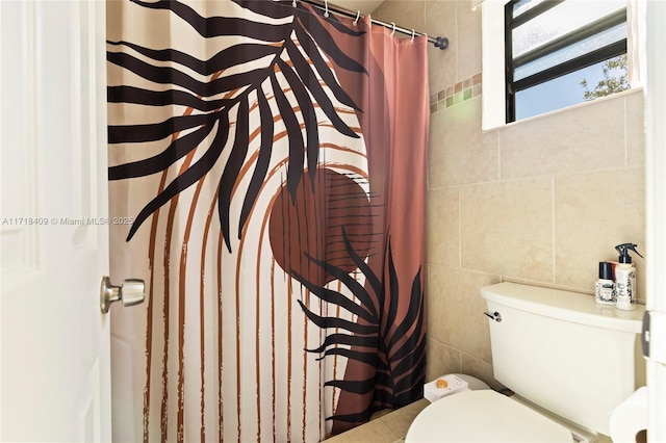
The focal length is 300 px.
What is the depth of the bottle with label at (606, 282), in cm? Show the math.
Opposite edges: (605, 261), (605, 304)
Actual span ≈ 12.2 cm
Span in the image = 304 - 261 = 43 px
Depth = focal length × actual span / span in the image = 300 × 12.2 / 43 = 85.1 cm
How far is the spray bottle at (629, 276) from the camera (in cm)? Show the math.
Opposite edges: (629, 242), (626, 310)
Actual span ≈ 18.6 cm
Span in the image = √((629 - 626)² + (310 - 242)²) = 68 px
Depth = focal length × actual span / span in the image = 300 × 18.6 / 68 = 82.1 cm
